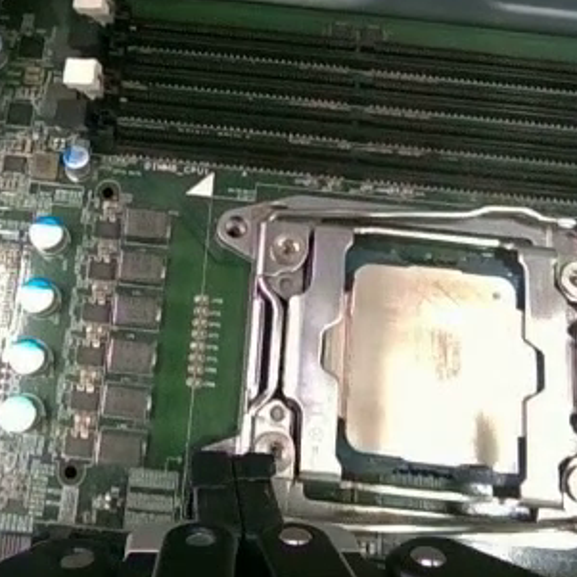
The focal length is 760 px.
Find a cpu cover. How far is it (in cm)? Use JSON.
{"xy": [424, 369], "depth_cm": 17.1}
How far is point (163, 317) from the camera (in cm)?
18.0
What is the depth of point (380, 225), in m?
0.184
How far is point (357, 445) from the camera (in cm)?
16.6
